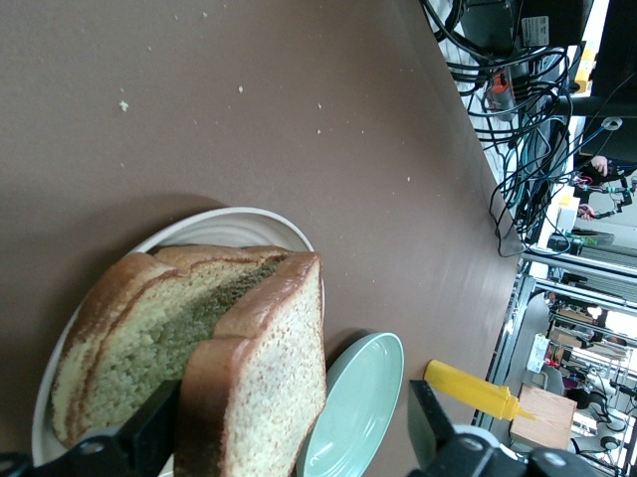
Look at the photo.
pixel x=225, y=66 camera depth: 8.7 inches
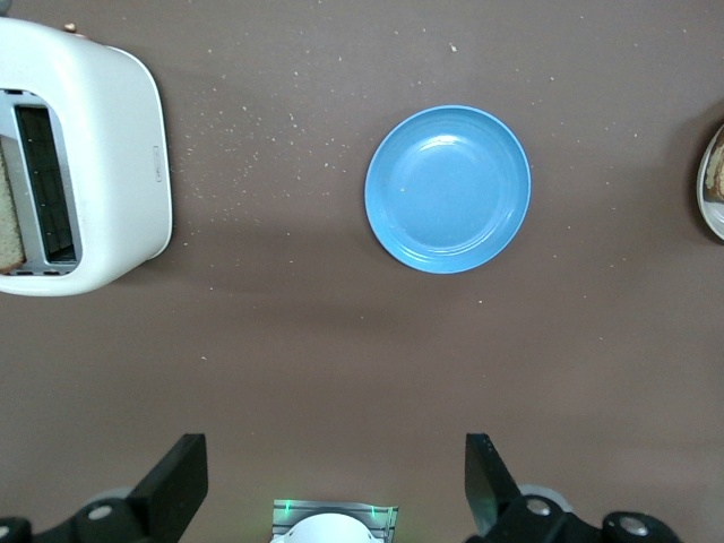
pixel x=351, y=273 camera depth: 22.3 inches
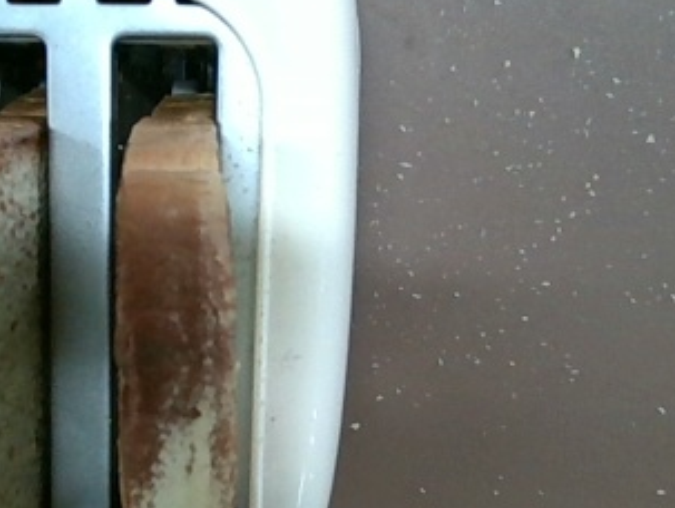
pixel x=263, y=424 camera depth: 8.2 inches
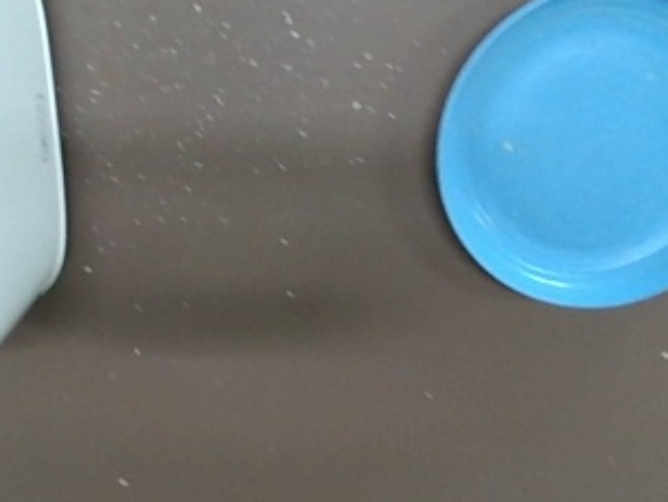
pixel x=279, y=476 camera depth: 23.4 inches
